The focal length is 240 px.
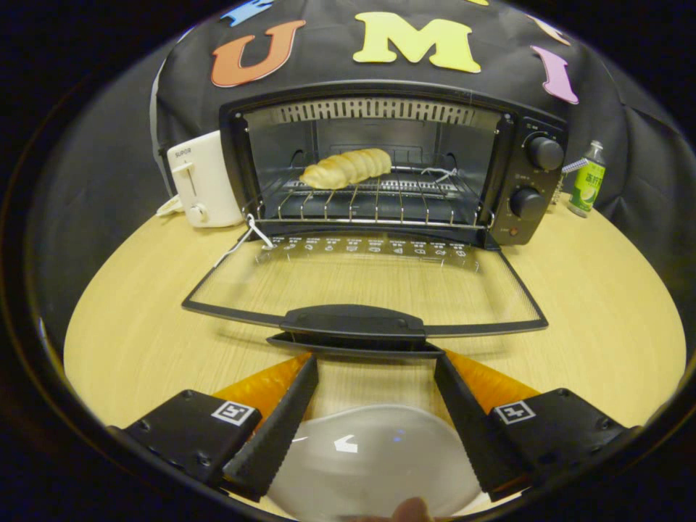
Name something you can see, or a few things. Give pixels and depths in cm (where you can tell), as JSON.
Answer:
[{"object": "wire rack", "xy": [371, 199]}, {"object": "small green bottle", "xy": [586, 181]}, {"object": "white pop-up toaster", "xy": [201, 181], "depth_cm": 25.0}, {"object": "black toaster oven", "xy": [386, 163]}, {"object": "white oval plate", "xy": [371, 457]}, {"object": "pale wooden round table", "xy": [125, 319]}]

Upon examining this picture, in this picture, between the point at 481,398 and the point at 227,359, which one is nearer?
the point at 481,398

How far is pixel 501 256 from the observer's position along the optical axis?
8.49 inches

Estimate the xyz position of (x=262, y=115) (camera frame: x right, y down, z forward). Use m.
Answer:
(-0.093, -0.170, 0.187)

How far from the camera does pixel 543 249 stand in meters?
0.23

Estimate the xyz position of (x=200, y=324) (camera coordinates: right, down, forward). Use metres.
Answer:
(-0.149, 0.069, 0.195)

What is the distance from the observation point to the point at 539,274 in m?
0.20

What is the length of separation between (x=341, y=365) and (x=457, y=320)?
4.00 inches

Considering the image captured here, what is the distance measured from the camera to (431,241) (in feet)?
0.82

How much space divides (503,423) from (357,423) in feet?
0.33

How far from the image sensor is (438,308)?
0.609ft

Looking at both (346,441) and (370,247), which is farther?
(370,247)

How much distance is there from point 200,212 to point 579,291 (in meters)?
0.50

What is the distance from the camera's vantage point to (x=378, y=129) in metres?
0.36

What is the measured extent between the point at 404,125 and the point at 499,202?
0.867 feet

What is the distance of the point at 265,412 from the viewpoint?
0.08 m

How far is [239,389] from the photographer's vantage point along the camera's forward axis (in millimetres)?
91
